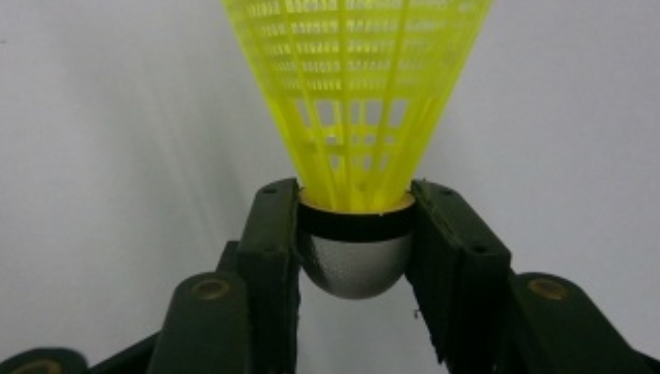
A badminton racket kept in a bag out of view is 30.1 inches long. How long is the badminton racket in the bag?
The badminton racket is 30.1 inches long.
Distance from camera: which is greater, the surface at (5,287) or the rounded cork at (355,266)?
surface at (5,287)
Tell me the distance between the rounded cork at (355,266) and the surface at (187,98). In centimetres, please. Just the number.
10.1
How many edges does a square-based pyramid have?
Eight edges
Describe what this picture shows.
A yellow shuttlecock with a grey base is held between two dark gripper jaws in front of a plain pale background.
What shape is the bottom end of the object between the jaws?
Rounded, like a half sphere
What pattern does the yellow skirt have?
It has an open mesh of small holes crossed by long straight ribs.
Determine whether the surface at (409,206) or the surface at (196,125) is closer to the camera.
surface at (409,206)
